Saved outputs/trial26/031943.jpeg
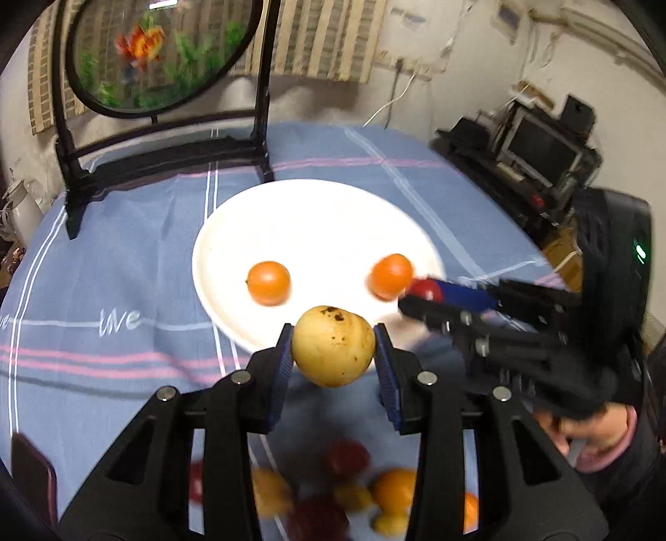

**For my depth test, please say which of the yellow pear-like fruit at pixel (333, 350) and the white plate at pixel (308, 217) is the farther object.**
the white plate

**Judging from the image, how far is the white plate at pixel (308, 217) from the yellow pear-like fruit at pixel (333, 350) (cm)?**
~23.6 centimeters

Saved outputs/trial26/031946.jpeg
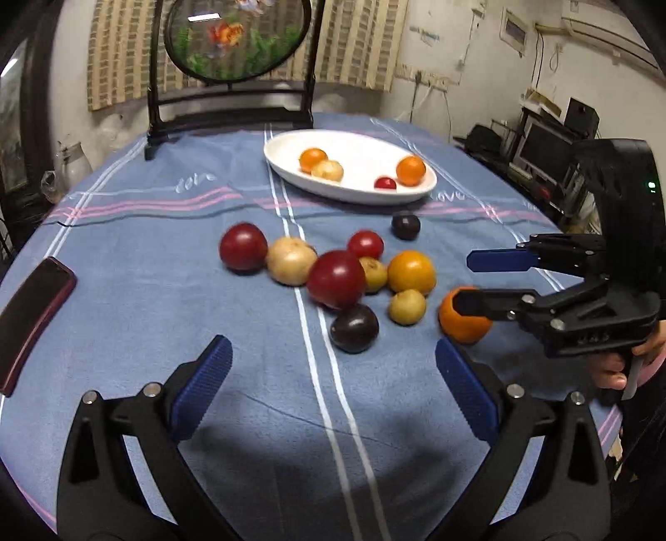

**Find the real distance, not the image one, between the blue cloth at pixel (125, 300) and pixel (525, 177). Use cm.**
~141.0 centimeters

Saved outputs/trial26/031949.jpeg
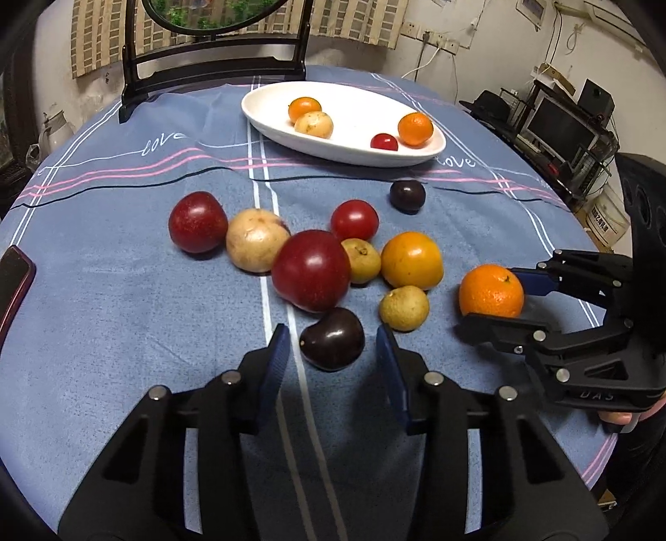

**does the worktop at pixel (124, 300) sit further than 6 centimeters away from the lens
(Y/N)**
Y

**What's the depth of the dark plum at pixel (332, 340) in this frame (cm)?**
~11.0 centimeters

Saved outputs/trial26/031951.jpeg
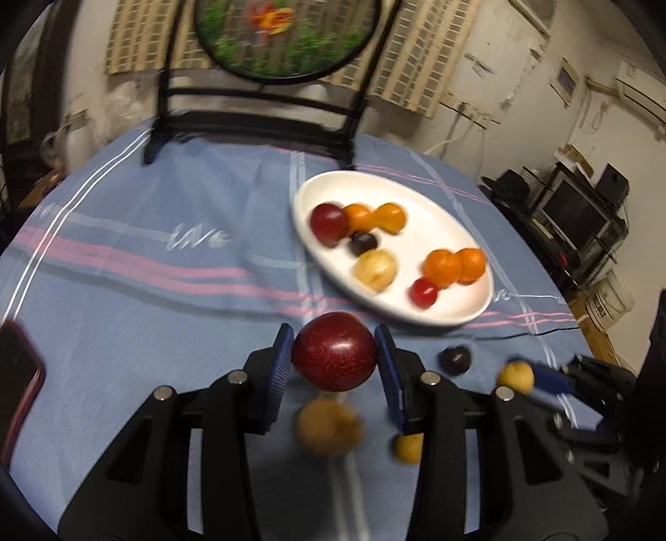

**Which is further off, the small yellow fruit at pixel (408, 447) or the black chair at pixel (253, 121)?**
the black chair

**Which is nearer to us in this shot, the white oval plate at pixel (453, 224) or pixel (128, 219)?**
pixel (128, 219)

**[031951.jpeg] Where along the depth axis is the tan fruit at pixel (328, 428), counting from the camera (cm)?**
~12.3 centimeters

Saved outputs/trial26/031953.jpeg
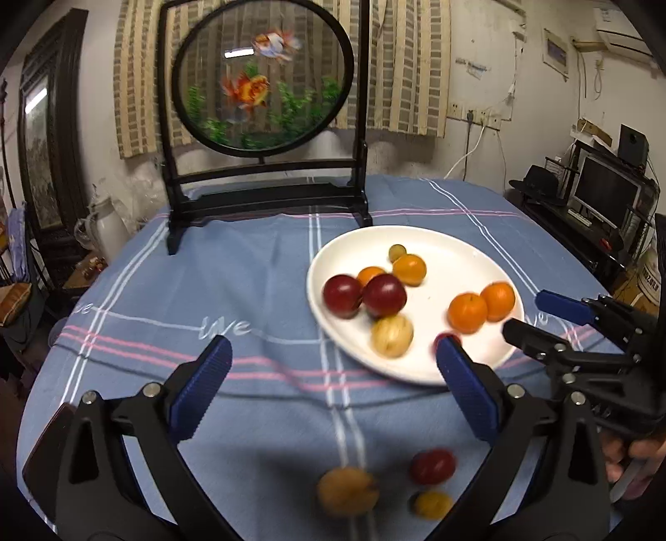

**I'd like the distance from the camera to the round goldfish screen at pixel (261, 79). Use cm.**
~31.2 centimeters

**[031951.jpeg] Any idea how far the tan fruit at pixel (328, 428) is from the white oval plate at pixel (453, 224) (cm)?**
~33.0 centimeters

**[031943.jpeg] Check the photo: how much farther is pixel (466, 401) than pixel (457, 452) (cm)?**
~2.2 centimeters

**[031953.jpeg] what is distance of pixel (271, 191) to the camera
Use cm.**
~42.9 centimeters

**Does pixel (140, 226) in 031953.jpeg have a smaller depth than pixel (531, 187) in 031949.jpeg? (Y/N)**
N

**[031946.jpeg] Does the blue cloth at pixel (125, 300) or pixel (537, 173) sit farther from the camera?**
pixel (537, 173)

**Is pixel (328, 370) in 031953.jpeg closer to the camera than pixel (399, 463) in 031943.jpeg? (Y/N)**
N

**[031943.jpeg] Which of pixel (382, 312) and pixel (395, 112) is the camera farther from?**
pixel (395, 112)

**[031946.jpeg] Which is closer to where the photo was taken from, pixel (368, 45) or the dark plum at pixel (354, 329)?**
the dark plum at pixel (354, 329)

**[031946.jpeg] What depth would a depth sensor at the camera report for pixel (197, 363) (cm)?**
~8.1 centimeters

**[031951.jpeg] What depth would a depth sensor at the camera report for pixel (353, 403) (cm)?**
~16.0 centimeters

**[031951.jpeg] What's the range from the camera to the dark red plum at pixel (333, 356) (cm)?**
~10.2 centimeters

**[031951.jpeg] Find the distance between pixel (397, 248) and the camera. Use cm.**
~30.2 centimeters

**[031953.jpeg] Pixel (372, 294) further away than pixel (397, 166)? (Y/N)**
N

